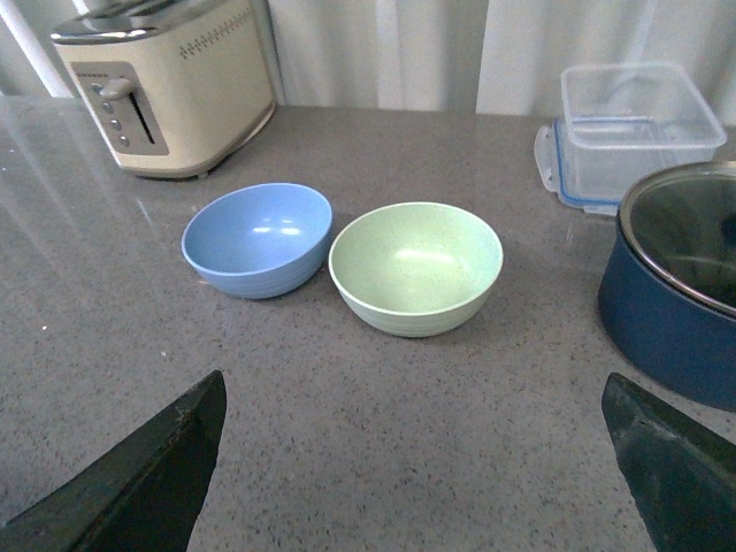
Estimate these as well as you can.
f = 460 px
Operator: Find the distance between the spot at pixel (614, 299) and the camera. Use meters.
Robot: 0.324 meters
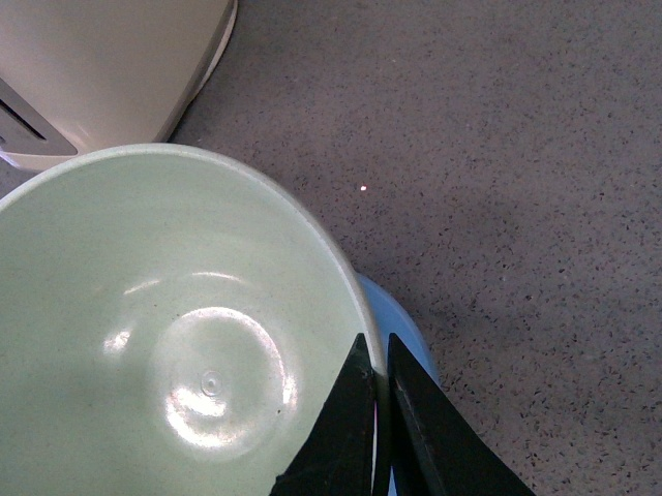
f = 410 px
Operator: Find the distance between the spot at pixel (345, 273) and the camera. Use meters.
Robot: 0.092 meters
